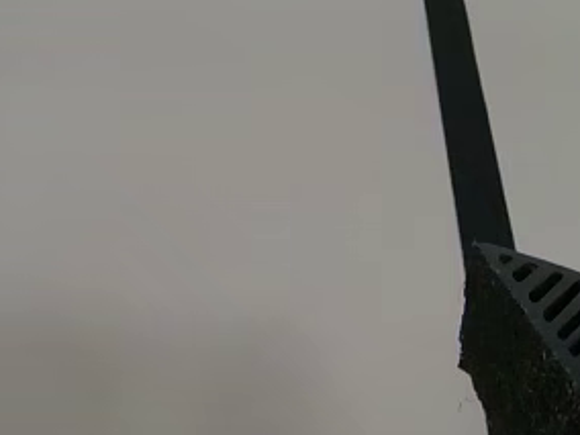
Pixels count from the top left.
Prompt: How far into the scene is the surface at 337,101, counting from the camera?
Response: The image puts the surface at 337,101 at a depth of 44.4 cm.

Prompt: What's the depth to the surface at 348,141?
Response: The camera sees the surface at 348,141 at a depth of 42.1 cm.

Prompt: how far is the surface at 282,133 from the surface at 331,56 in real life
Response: The vector from the surface at 331,56 to the surface at 282,133 has a length of 7.3 cm.

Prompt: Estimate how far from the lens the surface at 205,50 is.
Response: The camera is separated from the surface at 205,50 by 47.0 cm.

